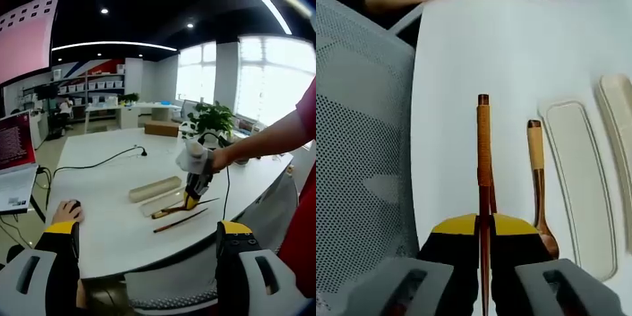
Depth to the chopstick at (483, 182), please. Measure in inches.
5.0 inches
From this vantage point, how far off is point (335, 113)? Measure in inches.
6.7 inches
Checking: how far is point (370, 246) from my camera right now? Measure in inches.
7.9 inches
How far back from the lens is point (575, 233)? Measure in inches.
7.1 inches
